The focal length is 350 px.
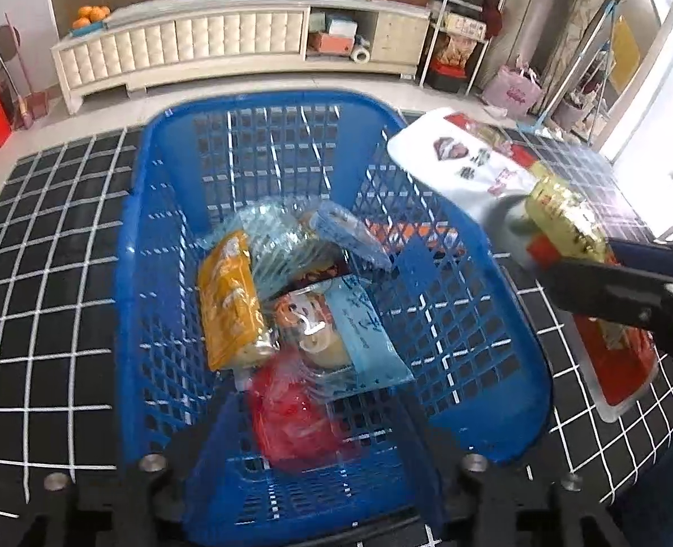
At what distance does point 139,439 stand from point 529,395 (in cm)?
15.9

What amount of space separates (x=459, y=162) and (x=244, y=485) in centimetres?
20.9

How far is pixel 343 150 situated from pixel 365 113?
1.57 inches

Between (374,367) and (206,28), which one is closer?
(374,367)

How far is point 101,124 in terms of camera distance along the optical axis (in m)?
1.109

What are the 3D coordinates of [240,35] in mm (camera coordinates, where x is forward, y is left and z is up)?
(1195, 387, 1037)

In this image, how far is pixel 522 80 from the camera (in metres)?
1.411

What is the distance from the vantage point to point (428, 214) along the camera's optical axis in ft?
0.674

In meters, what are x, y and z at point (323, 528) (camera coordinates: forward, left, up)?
(0.087, 0.003, -0.079)

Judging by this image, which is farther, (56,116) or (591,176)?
(56,116)

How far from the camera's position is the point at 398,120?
0.225 meters

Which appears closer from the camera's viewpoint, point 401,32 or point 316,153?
point 316,153

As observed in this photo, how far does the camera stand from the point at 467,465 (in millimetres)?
71

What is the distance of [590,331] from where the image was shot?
100mm

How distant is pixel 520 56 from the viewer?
4.661 feet

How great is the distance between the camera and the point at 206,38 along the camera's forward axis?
115.5cm

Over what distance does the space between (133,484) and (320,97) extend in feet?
0.834

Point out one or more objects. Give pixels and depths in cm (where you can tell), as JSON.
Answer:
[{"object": "blurred red packet", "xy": [290, 423], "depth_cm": 20.4}, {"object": "blue mesh basket", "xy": [171, 242]}, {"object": "black grid-patterned table", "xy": [41, 242], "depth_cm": 27.1}, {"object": "white cabinet", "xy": [222, 44], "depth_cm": 120.6}]
